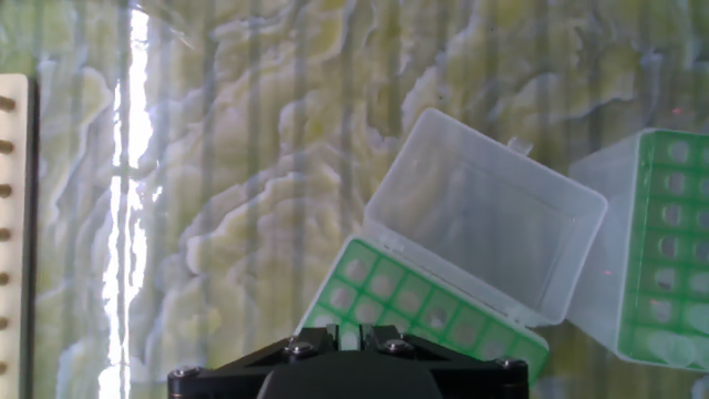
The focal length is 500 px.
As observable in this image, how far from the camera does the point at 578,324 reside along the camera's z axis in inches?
13.38

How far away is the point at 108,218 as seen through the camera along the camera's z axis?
1.421 feet

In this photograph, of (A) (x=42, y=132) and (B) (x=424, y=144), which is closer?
(B) (x=424, y=144)

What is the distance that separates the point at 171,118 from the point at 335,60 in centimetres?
15.0

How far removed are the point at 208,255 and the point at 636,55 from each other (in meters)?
0.38

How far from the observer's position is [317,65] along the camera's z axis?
42.4 centimetres

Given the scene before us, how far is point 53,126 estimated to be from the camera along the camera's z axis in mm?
443

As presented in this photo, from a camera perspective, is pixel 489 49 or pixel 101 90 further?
pixel 101 90

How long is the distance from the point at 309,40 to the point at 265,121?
3.09 inches

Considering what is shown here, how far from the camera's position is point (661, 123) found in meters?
0.40

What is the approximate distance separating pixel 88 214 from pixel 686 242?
440 mm

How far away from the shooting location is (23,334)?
0.43 metres

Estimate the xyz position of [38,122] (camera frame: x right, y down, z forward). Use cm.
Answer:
(-28.2, -6.4, 44.4)

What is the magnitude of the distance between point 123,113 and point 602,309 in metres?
0.40

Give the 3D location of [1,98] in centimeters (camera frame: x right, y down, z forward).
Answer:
(-30.7, -8.3, 43.2)

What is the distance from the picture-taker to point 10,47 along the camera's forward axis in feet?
1.48

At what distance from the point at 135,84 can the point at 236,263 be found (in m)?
0.18

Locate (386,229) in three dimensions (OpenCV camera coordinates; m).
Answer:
(0.023, 0.029, 0.409)

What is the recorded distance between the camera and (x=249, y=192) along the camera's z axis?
423 mm

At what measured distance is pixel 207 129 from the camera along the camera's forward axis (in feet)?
1.41
